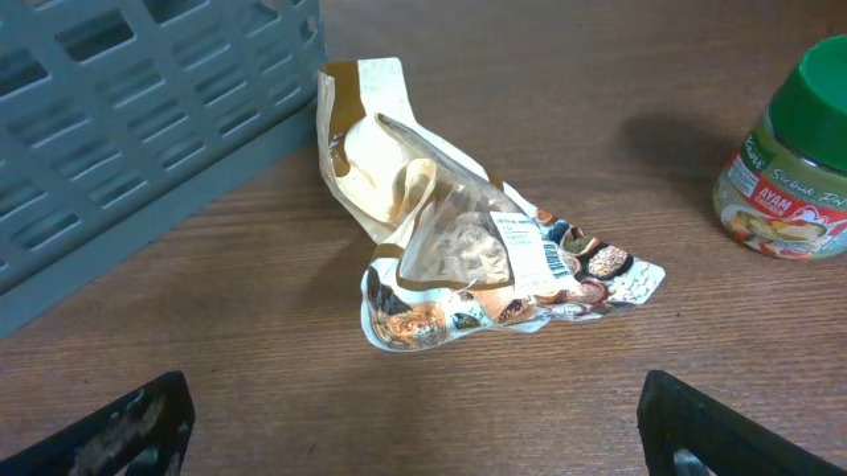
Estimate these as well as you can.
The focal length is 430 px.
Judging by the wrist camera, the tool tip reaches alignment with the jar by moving up.
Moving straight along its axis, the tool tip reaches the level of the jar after 11.3 cm.
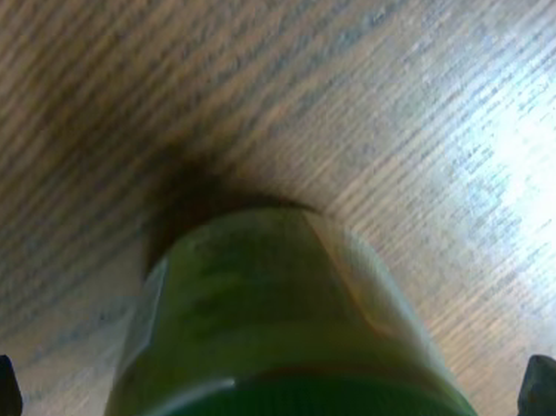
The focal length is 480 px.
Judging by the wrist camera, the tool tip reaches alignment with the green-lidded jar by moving up.
